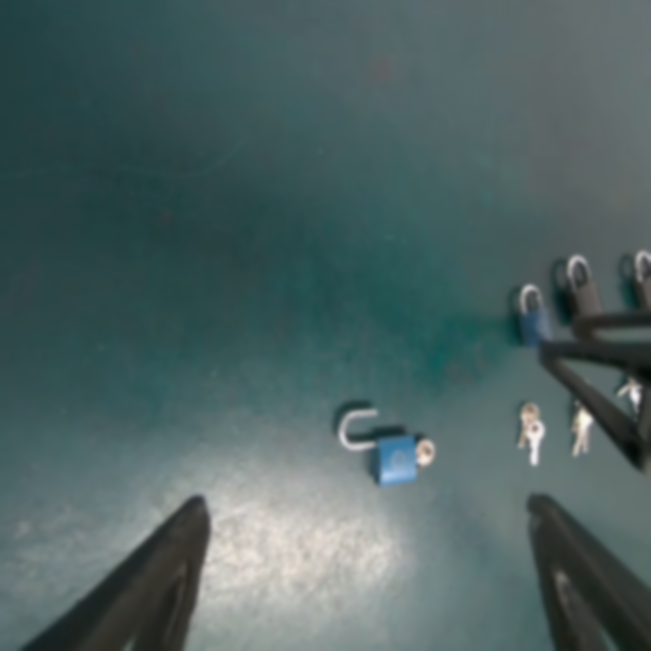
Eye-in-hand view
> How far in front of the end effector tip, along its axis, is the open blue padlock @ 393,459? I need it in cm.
About 9.0 centimeters
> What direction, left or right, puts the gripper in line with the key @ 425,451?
Right
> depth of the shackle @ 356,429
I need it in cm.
About 21.1 centimeters
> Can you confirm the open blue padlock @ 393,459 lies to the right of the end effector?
Yep
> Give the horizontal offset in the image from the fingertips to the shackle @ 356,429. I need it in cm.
0.4 centimeters to the left
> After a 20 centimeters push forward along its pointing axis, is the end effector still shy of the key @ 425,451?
Nope
